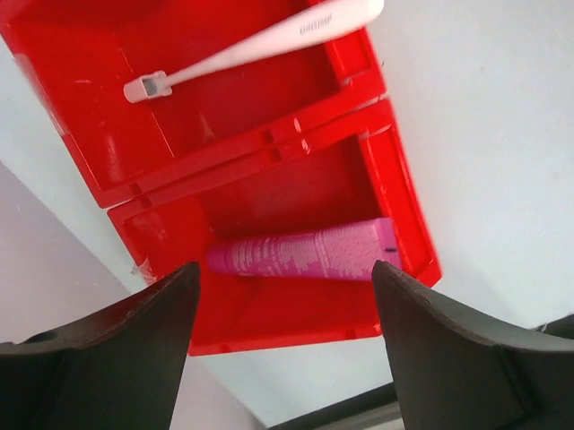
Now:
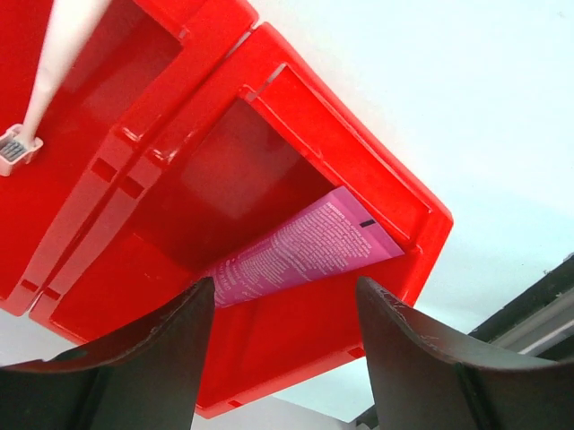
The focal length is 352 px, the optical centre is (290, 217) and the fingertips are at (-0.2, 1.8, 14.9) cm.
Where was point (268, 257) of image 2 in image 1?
[307, 247]
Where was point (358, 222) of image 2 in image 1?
[385, 247]
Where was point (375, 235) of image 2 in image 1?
[391, 260]
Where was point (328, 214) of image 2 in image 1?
[368, 233]
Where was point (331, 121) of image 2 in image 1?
[400, 174]
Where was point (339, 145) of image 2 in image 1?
[397, 191]
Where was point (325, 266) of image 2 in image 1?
[343, 270]
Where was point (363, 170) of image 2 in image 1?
[404, 214]
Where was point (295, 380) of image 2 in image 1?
[287, 342]
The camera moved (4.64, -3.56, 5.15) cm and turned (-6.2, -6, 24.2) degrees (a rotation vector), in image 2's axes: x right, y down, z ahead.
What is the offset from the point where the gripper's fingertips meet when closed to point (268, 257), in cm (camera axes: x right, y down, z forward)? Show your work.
In image 1: (307, 247)
Lens distortion: small
With the camera's turn undone = (307, 247) rotated by (6.2, 6, -24.2) degrees = (346, 193)
Shift in x = 346 - 268 = 78 px
Pixels from centre = 346 - 290 = 56 px
Depth = (focal length * move right - pixels from centre * move ahead) / shift = (352 * 4.64 - 56 * 5.15) / 78 = (1633.28 - 288.4) / 78 = 1344.88 / 78 = 17.2 cm
Right of the camera = (x - centre x) * depth / focal length = (268 - 290) * 17.2 / 352 = -1.1 cm
Down from the camera = (y - centre y) * depth / focal length = (257 - 217) * 17.2 / 352 = 2.0 cm
Offset = (right, down, depth) - fingertips = (-1.1, 2.0, 17.2) - (-0.2, 1.8, 14.9) = (-0.9, 0.2, 2.3) cm
Between the fingers? no
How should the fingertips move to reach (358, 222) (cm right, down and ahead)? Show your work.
In image 1: (385, 247)
Lens distortion: small
With the camera's turn undone = (385, 247) rotated by (6.2, 6, -24.2) degrees = (421, 159)
Shift in x = 421 - 358 = 63 px
Pixels from centre = 421 - 290 = 131 px
Depth = (focal length * move right - pixels from centre * move ahead) / shift = (352 * 4.64 - 131 * 5.15) / 63 = (1633.28 - 674.65) / 63 = 958.63 / 63 = 15.2 cm
Right of the camera = (x - centre x) * depth / focal length = (358 - 290) * 15.2 / 352 = 2.9 cm
Down from the camera = (y - centre y) * depth / focal length = (222 - 217) * 15.2 / 352 = 0.2 cm
Offset = (right, down, depth) - fingertips = (2.9, 0.2, 15.2) - (-0.2, 1.8, 14.9) = (3.1, -1.6, 0.3) cm
Between the fingers? maybe
